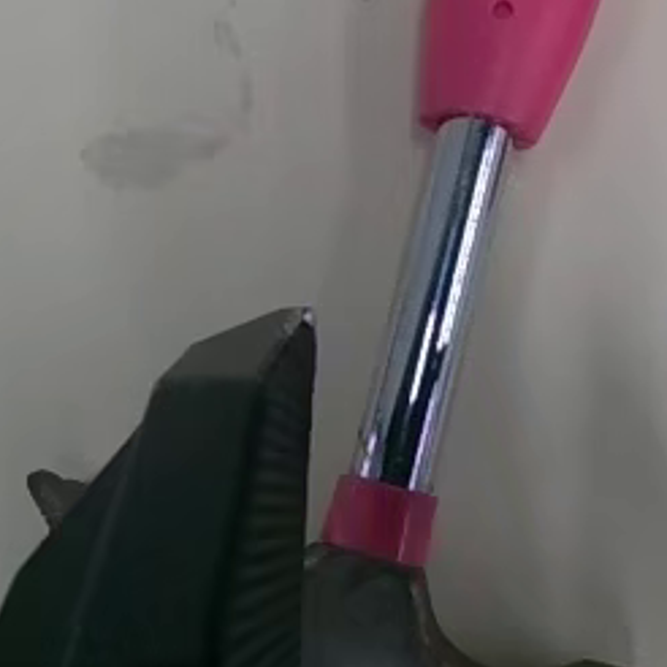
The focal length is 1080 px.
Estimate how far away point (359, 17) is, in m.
0.133
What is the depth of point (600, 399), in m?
0.118
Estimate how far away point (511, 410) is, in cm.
11.8
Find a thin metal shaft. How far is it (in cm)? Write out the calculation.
Location: (451, 234)
Edges: (390, 484), (475, 119)
Span in the image = √((475 - 390)² + (484 - 119)²) = 375 px
True span ≈ 4.2 cm
Distance from the camera = focal length · true span / span in the image = 1080 · 4.2 / 375 = 12.1 cm
